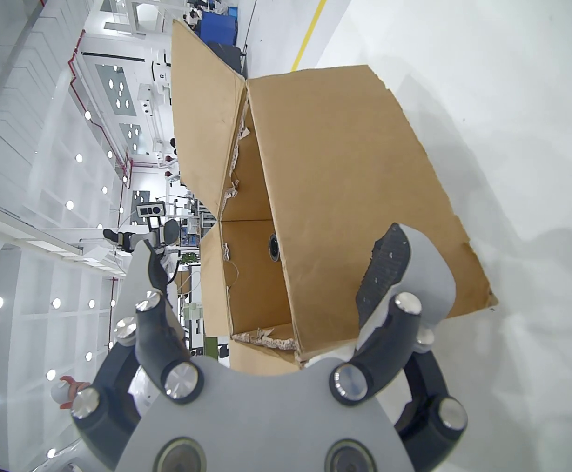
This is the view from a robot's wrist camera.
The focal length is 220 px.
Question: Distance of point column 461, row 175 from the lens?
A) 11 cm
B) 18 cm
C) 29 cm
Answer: B

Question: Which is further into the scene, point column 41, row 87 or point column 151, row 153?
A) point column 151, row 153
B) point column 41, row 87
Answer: A

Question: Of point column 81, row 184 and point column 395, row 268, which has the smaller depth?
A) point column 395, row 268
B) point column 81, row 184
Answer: A

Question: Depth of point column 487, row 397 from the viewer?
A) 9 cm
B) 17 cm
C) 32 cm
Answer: B

